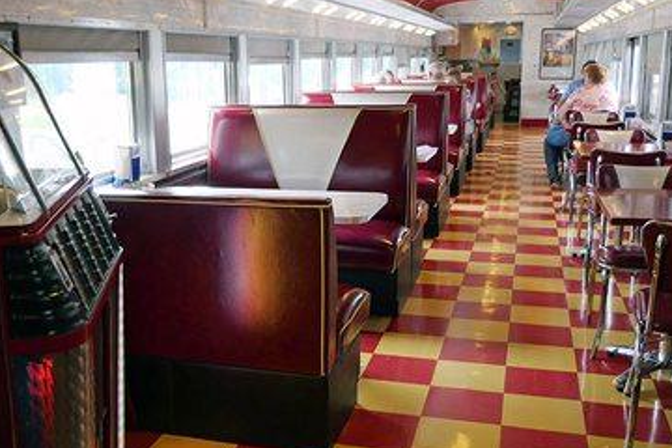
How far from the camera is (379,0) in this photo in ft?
27.4

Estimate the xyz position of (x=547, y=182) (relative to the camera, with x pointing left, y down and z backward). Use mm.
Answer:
(-2798, -555, -10495)

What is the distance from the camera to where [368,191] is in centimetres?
507

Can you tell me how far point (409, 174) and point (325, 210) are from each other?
6.77ft

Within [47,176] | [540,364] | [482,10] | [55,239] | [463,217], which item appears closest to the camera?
[55,239]

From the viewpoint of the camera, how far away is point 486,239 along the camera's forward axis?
7248mm

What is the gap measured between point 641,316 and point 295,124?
248 centimetres

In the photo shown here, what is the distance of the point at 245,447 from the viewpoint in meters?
3.37

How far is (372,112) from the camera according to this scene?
16.7 feet

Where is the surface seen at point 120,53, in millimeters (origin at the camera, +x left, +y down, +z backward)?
(1355, -1073, -4815)

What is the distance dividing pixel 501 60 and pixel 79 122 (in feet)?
55.1

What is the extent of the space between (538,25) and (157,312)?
53.9 ft

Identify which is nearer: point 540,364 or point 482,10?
point 540,364

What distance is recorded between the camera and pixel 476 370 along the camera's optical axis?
4.23m

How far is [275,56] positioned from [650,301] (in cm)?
558

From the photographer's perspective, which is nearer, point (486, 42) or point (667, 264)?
point (667, 264)

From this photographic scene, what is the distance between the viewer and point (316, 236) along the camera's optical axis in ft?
10.2

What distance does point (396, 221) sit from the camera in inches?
201

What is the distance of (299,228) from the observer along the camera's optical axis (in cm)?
312

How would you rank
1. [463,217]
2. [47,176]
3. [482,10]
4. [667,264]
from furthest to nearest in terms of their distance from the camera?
[482,10] > [463,217] > [667,264] > [47,176]

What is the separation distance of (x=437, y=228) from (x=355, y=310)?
3826mm

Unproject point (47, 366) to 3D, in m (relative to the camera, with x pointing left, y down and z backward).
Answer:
(0.66, 0.33, -1.73)

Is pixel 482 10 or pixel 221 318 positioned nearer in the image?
pixel 221 318
